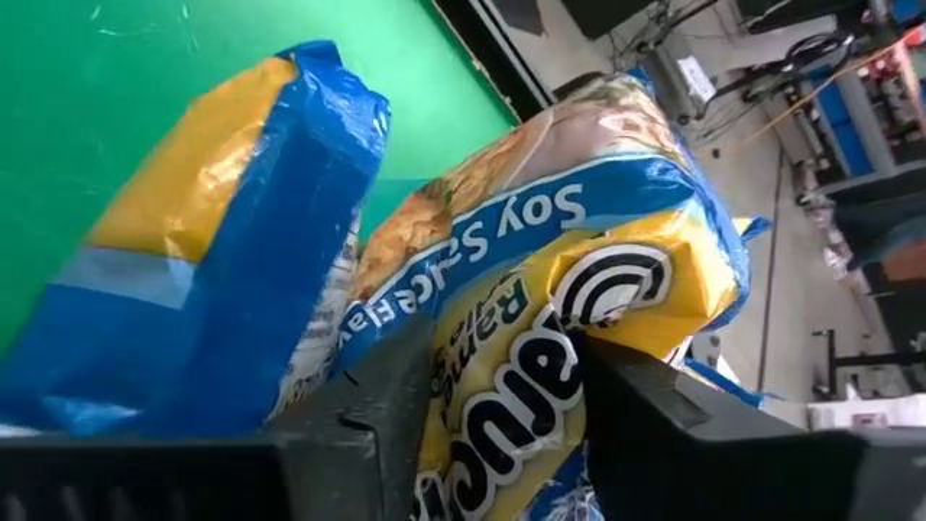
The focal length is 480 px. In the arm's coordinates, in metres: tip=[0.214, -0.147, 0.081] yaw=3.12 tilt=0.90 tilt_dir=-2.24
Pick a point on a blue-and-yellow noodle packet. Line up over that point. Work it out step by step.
Blue-and-yellow noodle packet: at (570, 233)
Spot straight below the gripper: (506, 340)
Gap right in the image ≈ -0.005 m, after correcting for the viewing angle (in raw pixels, the point is right of the landing spot)
Gap up in the image ≈ 0.017 m
Image right, in the arm's axes = (cos(yaw), sin(yaw)) = (cos(3.12), sin(3.12)) = (-1.000, 0.022)
Image up, in the arm's axes = (-sin(yaw), cos(yaw)) = (-0.022, -1.000)
Move = gap right * image right + gap up * image up = -0.005 * (-1.000, 0.022) + 0.017 * (-0.022, -1.000) = (0.005, -0.017) m
New position = tip + move = (0.214, -0.147) + (0.005, -0.017) = (0.219, -0.164) m
Length of the move = sqrt(0.005^2 + (-0.017)^2) = 0.018 m
Already lined up (within 0.02 m)? 0.018 < 0.02, so yes
